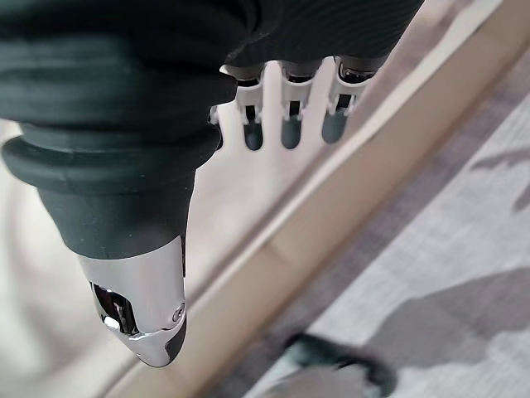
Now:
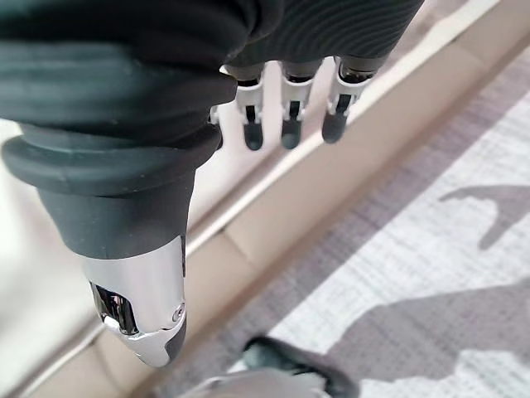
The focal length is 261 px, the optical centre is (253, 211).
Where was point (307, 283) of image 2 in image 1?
[340, 279]
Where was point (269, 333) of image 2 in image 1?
[308, 330]
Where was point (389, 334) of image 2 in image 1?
[426, 323]
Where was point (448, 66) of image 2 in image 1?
[476, 58]
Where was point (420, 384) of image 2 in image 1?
[459, 369]
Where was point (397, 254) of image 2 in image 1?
[428, 244]
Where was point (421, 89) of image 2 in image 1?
[450, 85]
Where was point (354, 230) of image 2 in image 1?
[384, 226]
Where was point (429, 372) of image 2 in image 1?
[464, 357]
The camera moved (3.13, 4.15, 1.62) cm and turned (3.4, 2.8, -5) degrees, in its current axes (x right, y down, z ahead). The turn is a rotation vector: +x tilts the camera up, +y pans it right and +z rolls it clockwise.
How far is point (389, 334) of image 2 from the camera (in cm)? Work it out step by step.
Match in image 1: (426, 323)
Lens distortion: small
Without the rotation = (426, 323) rotated by (-3.4, -2.8, 5) degrees = (402, 352)
Disparity in y = 352 - 334 = 18 px
Pixels from centre = 352 - 211 = 141 px
Depth = (focal length × move down - pixels from centre × move ahead) / disparity = (261 × 4.15 - 141 × 1.62) / 18 = (1083.15 - 228.42) / 18 = 854.73 / 18 = 47.5 cm
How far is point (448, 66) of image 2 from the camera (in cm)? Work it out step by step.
Match in image 1: (476, 58)
Lens distortion: small
Without the rotation = (476, 58) rotated by (-3.4, -2.8, 5) degrees = (460, 101)
Disparity in y = 101 - 66 = 35 px
Pixels from centre = 101 - 211 = -110 px
Depth = (focal length × move down - pixels from centre × move ahead) / disparity = (261 × 4.15 - (-110) × 1.62) / 35 = (1083.15 - (-178.2)) / 35 = 1261.35 / 35 = 36.0 cm
